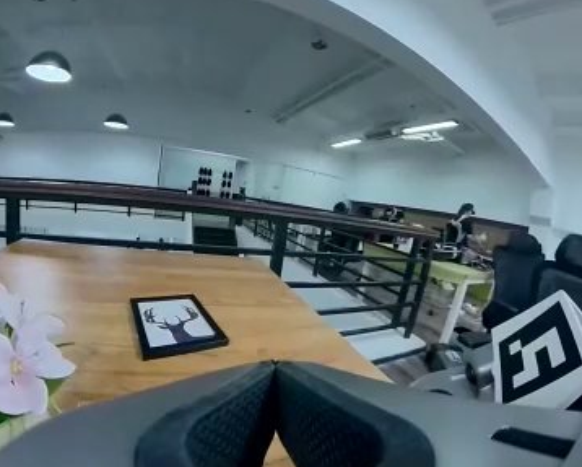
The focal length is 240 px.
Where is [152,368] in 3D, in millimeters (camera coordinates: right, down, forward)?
(-208, 204, 305)

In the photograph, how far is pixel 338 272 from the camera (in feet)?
11.965

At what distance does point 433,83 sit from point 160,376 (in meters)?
2.437

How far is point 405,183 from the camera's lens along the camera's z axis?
5.756 m

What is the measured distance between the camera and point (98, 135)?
442.5 centimetres

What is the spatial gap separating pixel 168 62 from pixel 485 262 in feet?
17.847

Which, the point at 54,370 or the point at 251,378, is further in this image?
the point at 54,370

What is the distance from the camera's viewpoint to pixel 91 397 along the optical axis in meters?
0.215

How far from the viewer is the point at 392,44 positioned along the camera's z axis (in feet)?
4.540

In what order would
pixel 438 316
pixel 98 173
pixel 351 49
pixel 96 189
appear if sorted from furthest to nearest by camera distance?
pixel 98 173 > pixel 351 49 > pixel 438 316 > pixel 96 189

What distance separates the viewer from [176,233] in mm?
5089

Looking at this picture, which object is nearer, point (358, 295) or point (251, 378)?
point (251, 378)

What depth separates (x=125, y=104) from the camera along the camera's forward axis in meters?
4.362

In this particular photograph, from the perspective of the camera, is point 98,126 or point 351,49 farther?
point 98,126

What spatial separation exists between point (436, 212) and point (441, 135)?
5.496 feet

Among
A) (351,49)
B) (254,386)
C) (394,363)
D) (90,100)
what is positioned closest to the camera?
(254,386)

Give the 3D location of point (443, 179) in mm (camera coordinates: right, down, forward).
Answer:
(3477, -1248, 5164)

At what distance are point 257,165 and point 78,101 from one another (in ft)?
14.267

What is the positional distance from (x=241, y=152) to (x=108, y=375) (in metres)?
5.955

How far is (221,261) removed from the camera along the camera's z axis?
0.938 meters

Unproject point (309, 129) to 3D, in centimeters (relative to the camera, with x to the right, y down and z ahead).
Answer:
(50.3, -269.3, 612.7)

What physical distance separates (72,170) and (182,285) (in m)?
6.167

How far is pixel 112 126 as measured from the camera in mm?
4363
